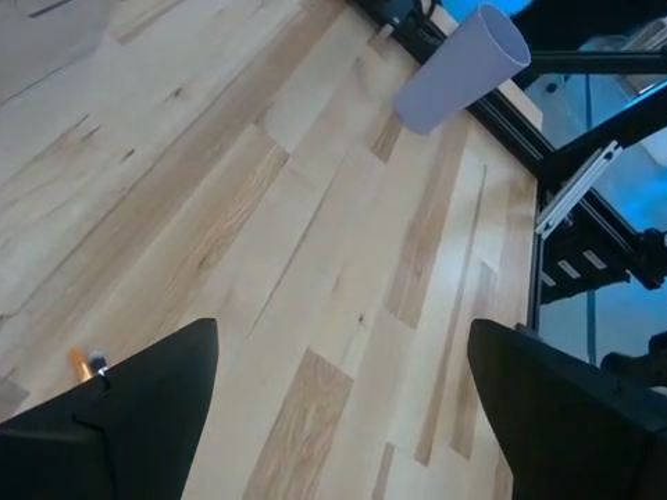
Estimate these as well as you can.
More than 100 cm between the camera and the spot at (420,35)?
No

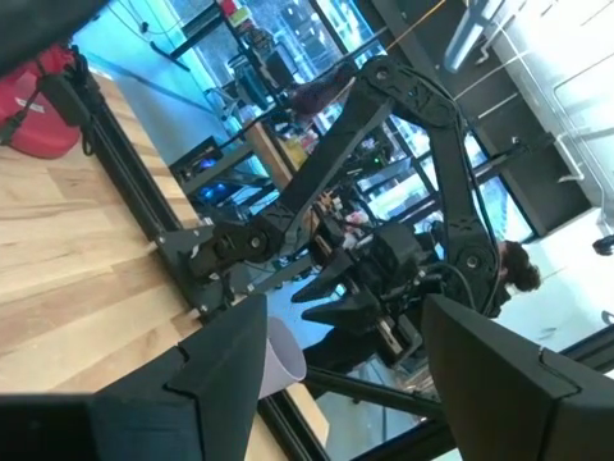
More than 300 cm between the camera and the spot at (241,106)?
Yes

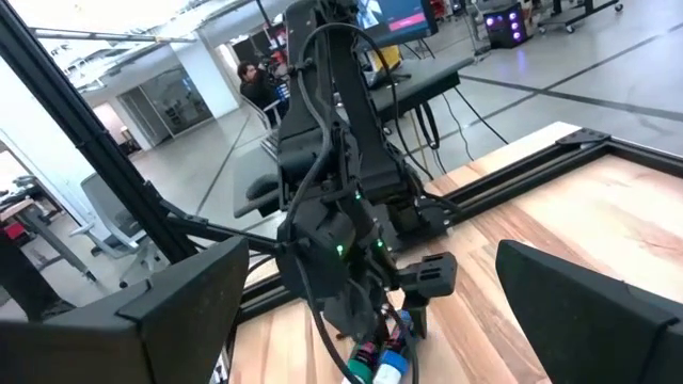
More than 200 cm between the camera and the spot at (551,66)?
Yes

